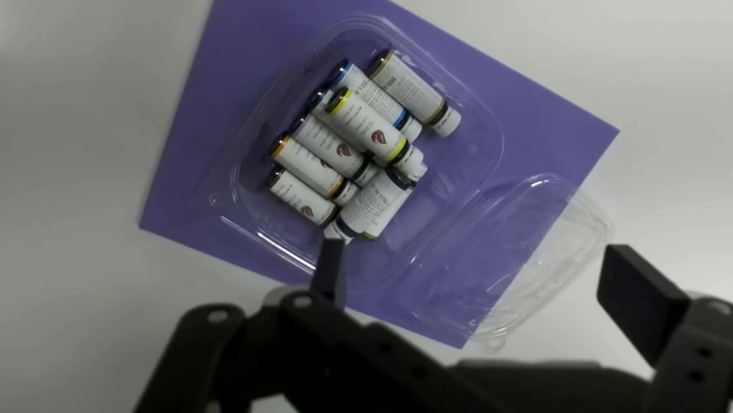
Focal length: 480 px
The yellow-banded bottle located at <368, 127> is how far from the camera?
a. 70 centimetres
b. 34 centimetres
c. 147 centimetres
b.

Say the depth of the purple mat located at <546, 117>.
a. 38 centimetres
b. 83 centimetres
a.

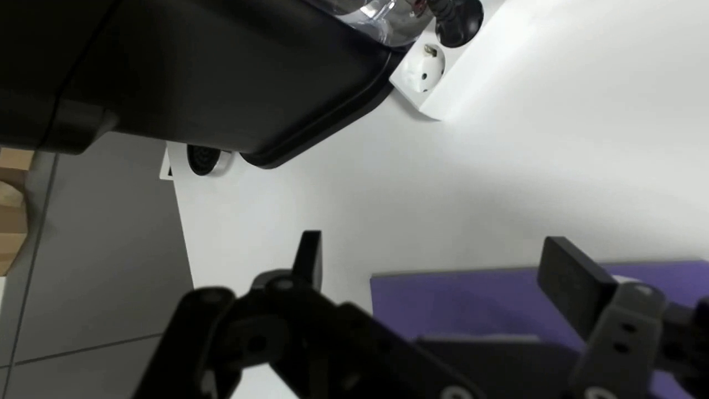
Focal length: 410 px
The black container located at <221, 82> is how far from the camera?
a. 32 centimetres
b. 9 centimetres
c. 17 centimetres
a.

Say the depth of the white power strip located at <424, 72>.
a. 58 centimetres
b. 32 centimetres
b.

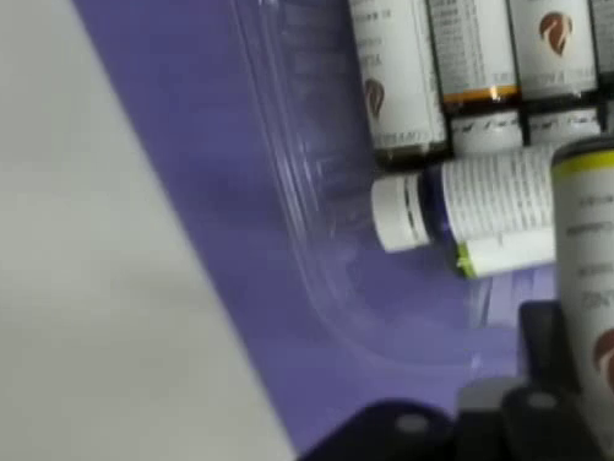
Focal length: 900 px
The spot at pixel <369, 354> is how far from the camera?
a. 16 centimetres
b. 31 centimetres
b.

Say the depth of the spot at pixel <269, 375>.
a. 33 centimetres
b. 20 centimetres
a.

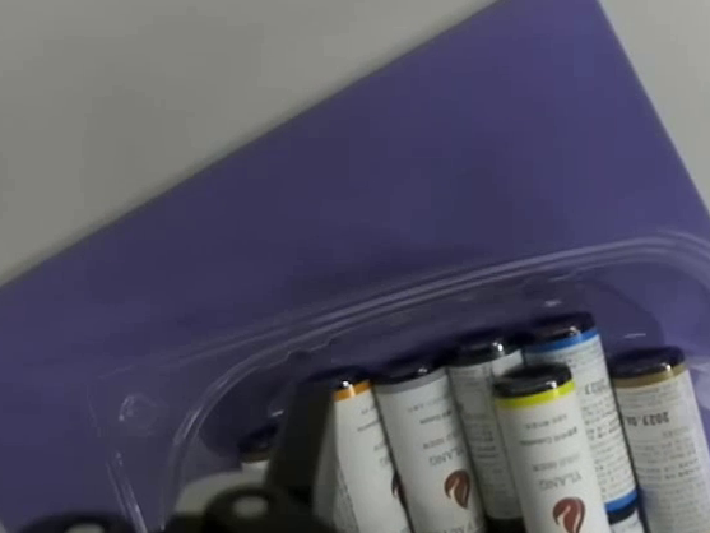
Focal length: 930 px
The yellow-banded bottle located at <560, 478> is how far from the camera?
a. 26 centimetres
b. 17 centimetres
a.

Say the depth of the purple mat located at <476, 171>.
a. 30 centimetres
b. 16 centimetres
a.

